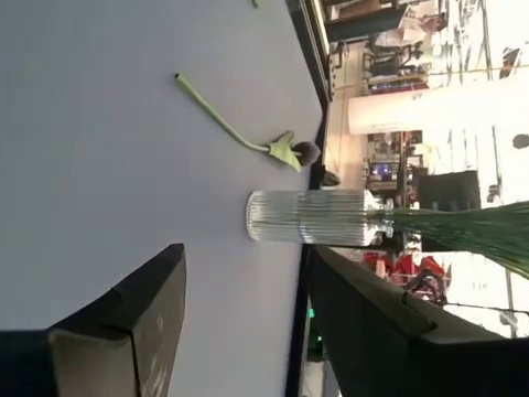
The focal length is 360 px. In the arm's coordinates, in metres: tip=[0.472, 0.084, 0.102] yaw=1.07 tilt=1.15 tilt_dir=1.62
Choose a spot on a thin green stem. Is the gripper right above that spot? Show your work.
Thin green stem: at (181, 78)
Spot straight below the gripper: (34, 256)
Gap right in the picture: about 0.096 m
Gap up in the picture: about 0.123 m
Picture right, in the arm's axes = (cos(yaw), sin(yaw)) = (cos(1.07), sin(1.07)) = (0.480, 0.877)
Picture up, in the arm's axes = (-sin(yaw), cos(yaw)) = (-0.877, 0.480)
Move = gap right * picture right + gap up * picture up = 0.096 * (0.480, 0.877) + 0.123 * (-0.877, 0.480) = (-0.062, 0.143) m
New position = tip + move = (0.472, 0.084) + (-0.062, 0.143) = (0.410, 0.227) m
Length of the move = sqrt((-0.062)^2 + 0.143^2) = 0.156 m
Lined up (within 0.02 m)? 0.156 >= 0.02, so no
